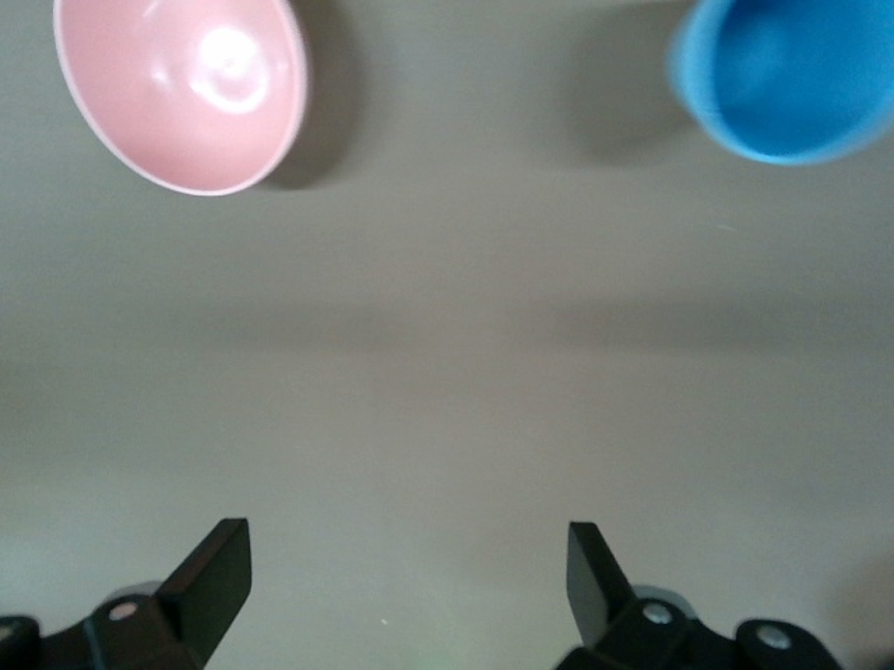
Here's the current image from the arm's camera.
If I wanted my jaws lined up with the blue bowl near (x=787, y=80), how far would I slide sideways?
7.3in right
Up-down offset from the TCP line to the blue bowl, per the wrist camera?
7.0in up
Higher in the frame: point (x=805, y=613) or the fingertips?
the fingertips
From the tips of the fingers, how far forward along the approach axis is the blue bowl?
~5.2in
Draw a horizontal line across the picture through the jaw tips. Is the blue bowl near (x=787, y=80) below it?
no
